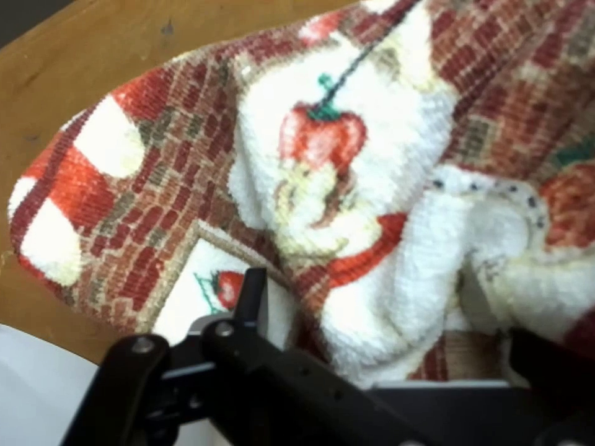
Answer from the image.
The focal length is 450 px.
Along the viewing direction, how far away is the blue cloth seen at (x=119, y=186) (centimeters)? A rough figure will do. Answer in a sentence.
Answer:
I can't spot any blue cloth.
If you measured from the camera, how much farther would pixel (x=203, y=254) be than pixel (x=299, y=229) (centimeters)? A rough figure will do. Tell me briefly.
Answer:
3 cm behind.
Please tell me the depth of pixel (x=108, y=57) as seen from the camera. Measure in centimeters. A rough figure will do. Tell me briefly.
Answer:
Somewhere near 23 cm.
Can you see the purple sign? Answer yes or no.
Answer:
no
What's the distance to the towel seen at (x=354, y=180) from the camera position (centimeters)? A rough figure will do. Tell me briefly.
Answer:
12 cm.
